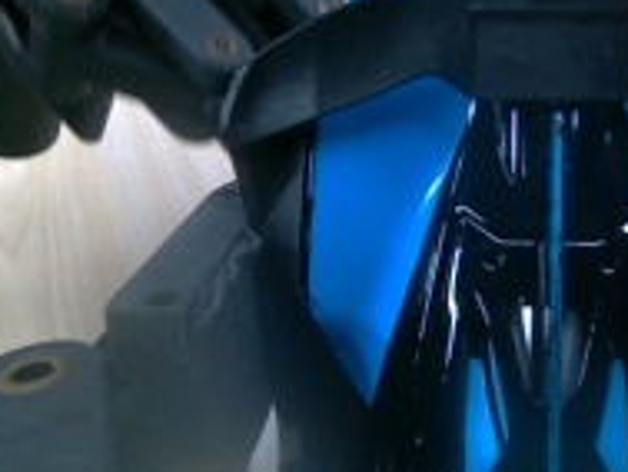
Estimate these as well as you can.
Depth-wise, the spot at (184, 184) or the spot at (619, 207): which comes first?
spot at (619, 207)
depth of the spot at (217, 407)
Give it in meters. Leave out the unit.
0.072
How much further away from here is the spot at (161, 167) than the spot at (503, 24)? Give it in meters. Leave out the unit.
0.266
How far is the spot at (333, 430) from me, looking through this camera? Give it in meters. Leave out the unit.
0.079
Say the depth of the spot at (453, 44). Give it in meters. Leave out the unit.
0.066
